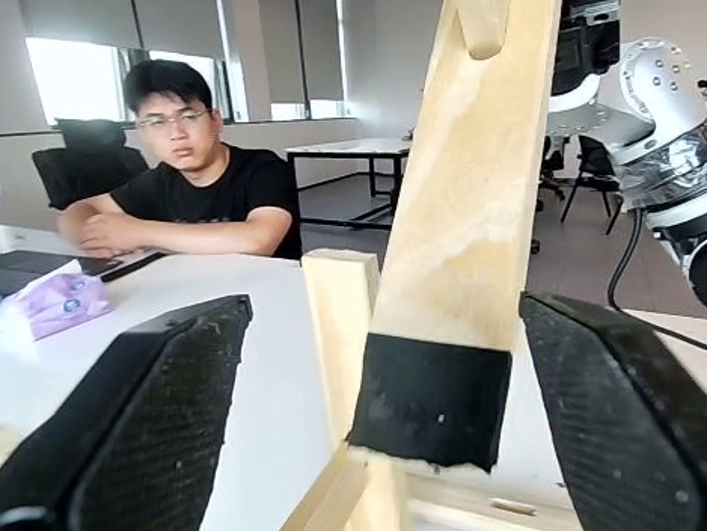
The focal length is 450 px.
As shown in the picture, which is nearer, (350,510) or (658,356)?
(658,356)

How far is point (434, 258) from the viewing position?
0.368 feet

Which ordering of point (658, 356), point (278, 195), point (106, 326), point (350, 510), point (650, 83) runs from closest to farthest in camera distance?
point (658, 356), point (350, 510), point (650, 83), point (106, 326), point (278, 195)

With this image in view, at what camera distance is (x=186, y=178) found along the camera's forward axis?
3.850 ft

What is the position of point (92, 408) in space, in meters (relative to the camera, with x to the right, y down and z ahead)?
(-0.033, 0.018, 0.059)

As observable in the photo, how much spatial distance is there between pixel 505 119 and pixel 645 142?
0.244 metres

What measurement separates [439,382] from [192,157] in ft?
3.534

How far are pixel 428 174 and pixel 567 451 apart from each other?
72 mm

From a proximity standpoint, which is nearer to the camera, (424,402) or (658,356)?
(658,356)

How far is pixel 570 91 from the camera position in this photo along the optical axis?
0.257 metres

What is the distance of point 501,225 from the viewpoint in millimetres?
108

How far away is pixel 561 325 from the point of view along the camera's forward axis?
3.04 inches

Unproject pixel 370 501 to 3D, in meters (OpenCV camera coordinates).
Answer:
(0.009, 0.122, 0.234)

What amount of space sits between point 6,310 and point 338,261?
2.222 ft

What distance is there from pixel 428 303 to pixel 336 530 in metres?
0.142

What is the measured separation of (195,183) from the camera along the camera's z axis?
3.808ft

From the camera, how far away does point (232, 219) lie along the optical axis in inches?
44.75

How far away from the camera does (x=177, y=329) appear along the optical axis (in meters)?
0.074

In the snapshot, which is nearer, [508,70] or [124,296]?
[508,70]

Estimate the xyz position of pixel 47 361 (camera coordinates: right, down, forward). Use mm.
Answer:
(-399, 125, 614)

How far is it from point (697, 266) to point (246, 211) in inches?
37.67

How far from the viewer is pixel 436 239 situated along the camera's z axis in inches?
4.46

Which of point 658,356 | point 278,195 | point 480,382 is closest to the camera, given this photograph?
point 658,356
